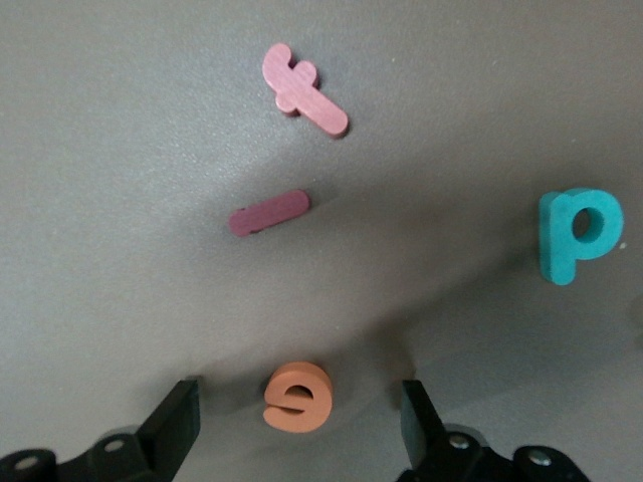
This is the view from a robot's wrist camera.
Estimate depth: the point at column 284, row 219. Report lengths in centimeters.
=> 12.9
Give me the range from the camera to the point at column 162, row 321. Report lengths in centimeters.
=> 14.3
What's the distance to the point at column 280, row 176 from the camera position in centimeters?
=> 13.3
distance from camera to the point at column 366, row 324 in centimeters?
=> 14.3
How far does the camera sit from the point at column 141, row 213 in centimeters?
=> 13.6
how far away is the point at column 187, row 144 from the camera in this shot
Report lengths in centimeters.
=> 13.1
Estimate the camera's range to the point at column 512, row 421. Report lengths in centimeters.
=> 15.0
